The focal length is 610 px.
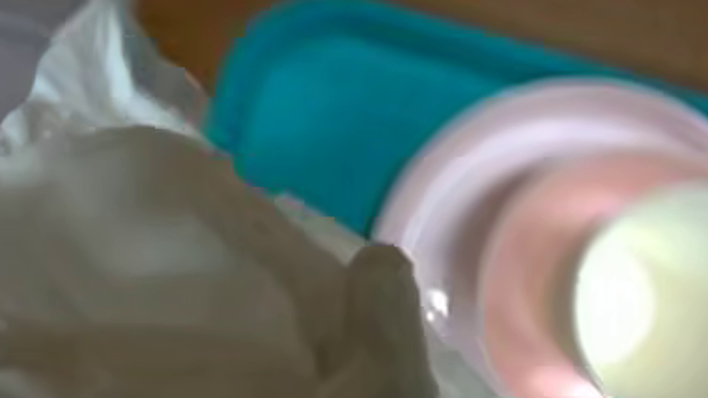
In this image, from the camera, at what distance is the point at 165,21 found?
289 mm

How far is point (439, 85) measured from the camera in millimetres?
285

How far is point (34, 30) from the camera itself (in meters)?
0.282

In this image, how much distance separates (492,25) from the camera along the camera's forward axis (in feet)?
0.946

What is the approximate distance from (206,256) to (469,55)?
163 mm

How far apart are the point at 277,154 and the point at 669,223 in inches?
6.47

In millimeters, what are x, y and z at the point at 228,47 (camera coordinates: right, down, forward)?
(-57, -69, 287)

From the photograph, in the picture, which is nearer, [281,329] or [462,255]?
[281,329]

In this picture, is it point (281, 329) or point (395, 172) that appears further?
point (395, 172)

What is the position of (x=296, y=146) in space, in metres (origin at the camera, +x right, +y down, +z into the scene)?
(-0.026, -0.023, 0.281)

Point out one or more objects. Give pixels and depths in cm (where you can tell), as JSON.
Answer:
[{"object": "napkin", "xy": [105, 348]}, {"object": "pink plate", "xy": [477, 163], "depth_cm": 27.1}]

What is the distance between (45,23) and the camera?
0.283 m

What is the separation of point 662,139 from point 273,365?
0.682ft

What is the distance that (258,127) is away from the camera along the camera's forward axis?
278 mm

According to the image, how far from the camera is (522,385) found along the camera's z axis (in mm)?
239

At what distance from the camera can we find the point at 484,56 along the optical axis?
0.278 meters

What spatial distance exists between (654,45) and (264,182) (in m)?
0.192
